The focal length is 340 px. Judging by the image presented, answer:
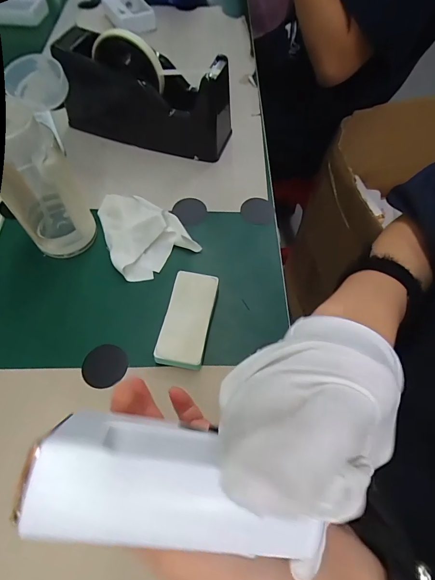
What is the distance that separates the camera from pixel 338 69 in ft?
1.92

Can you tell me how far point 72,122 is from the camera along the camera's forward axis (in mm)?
444

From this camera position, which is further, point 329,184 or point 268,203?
point 329,184

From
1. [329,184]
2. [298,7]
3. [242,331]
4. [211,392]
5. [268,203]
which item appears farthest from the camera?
[329,184]

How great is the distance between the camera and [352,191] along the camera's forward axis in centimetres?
52.8

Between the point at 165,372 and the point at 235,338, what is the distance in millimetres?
69

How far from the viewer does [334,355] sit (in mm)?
136

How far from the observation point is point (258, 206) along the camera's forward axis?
38.5 centimetres

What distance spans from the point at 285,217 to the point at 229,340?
1.06 m

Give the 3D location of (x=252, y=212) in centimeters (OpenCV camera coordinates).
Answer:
(3.9, -8.7, 37.9)

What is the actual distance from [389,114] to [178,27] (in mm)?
425

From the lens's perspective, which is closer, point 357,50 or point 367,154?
point 357,50

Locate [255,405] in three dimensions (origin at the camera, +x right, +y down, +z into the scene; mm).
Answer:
(13, 40, 118)

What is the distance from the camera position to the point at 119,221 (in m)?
0.35

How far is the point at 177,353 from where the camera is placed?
0.28m

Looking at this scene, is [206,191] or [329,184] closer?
[206,191]

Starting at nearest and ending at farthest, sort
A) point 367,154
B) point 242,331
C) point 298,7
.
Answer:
point 242,331 < point 298,7 < point 367,154

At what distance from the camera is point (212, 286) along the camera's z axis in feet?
1.03

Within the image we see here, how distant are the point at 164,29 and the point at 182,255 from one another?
487mm

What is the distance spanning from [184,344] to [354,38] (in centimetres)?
53.7

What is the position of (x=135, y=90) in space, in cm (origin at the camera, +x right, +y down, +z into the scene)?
(-9.4, -22.8, 38.3)

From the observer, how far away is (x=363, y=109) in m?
0.62
